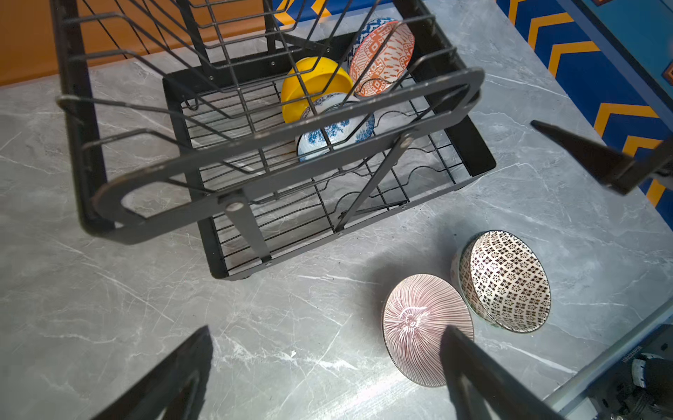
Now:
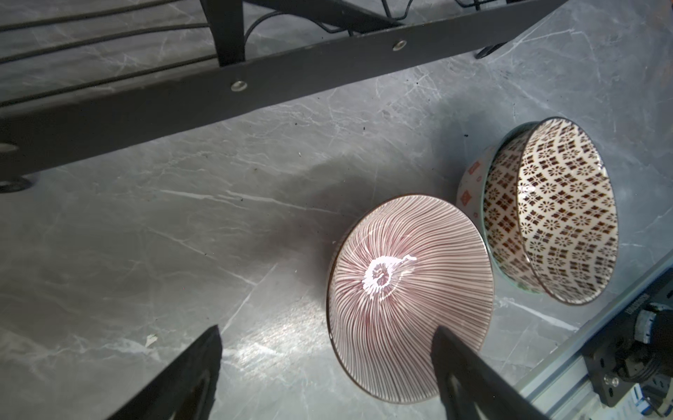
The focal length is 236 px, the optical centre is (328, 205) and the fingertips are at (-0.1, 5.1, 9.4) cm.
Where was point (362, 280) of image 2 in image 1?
[400, 323]
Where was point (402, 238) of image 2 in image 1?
[421, 298]
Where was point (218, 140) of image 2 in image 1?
[321, 249]
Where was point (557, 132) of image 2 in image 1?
[497, 236]
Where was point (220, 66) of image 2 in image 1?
[334, 232]
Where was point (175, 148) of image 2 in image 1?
[303, 255]
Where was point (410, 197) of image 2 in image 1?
[418, 275]
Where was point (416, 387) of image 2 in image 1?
[436, 380]
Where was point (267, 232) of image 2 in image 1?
[346, 295]
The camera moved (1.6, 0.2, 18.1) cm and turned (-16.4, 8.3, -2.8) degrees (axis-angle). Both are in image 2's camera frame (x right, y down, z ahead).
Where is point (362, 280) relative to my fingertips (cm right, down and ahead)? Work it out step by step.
In image 1: (400, 323)
Lens distortion: small, but non-square pixels can throw off triangulation
Depth ≈ 18.0 cm
Right of the camera ≈ 2.6 cm
Down from the camera ≈ 5.4 cm
From the fingertips = (right, down, depth) − fingertips = (2.6, 5.4, 18.0) − (-0.1, 5.1, 9.4) = (2.7, 0.3, 8.6) cm
Would closing now pinch that exact spot? no
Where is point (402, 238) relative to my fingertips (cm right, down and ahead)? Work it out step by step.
In image 1: (421, 298)
Lens distortion: small
Without the rotation = (421, 298) rotated by (16.4, -8.3, 2.8) degrees = (376, 227)
Disparity in x = 376 − 402 = -26 px
Pixels from centre = 376 − 328 = 48 px
Depth = (focal length × move right − pixels from centre × move ahead) / disparity = (236 × 1.6 − 48 × 18.1) / (-26) = (377.6 − 868.8) / (-26) = -491.2 / (-26) = 18.9 cm
Right of the camera = (x − centre x) × depth / focal length = (402 − 328) × 18.9 / 236 = 5.9 cm
Down from the camera = (y − centre y) × depth / focal length = (238 − 205) × 18.9 / 236 = 2.6 cm
From the fingertips = (right, down, depth) − fingertips = (5.9, 2.6, 18.9) − (-0.1, 5.1, 9.4) = (6.0, -2.5, 9.5) cm
Would closing now pinch that exact spot? no
